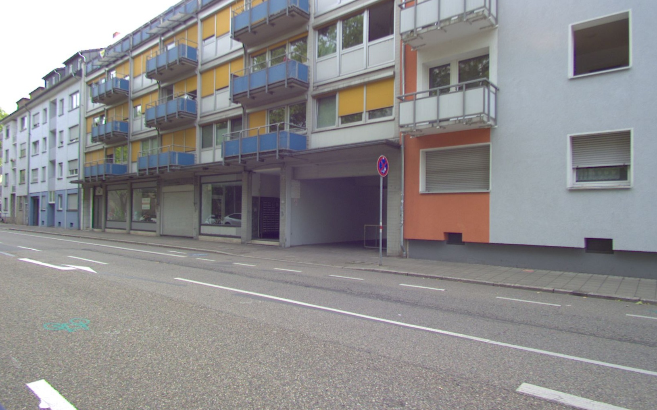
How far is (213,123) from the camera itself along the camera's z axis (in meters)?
20.3

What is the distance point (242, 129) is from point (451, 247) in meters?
10.9

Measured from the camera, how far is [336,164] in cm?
1590

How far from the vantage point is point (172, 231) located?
22653 millimetres

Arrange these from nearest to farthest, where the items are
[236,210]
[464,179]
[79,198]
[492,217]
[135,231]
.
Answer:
[492,217]
[464,179]
[135,231]
[236,210]
[79,198]

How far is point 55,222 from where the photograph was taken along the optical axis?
35194mm

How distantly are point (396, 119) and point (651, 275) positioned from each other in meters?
7.84

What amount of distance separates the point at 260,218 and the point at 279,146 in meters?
4.94

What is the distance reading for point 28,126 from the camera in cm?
4167

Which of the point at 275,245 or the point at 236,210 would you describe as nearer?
the point at 275,245

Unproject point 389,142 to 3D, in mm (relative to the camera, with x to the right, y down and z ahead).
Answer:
(1942, -1924, 12939)

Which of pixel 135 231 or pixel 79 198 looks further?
pixel 79 198

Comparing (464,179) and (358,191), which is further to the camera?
(358,191)

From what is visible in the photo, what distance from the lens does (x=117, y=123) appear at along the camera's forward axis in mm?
25660

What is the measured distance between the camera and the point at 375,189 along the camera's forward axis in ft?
73.6

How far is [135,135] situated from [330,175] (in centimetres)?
1640

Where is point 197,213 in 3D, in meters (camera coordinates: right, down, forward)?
(-6.94, 0.45, 20.96)

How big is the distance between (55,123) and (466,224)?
38943 millimetres

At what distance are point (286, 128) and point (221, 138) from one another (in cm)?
486

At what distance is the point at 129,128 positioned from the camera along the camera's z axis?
85.8 ft

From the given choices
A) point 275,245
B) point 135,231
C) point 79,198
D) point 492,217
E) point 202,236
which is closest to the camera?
point 492,217

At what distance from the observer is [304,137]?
16.0 metres

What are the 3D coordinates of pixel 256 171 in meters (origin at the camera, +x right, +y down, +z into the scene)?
(-3.32, -1.49, 18.44)
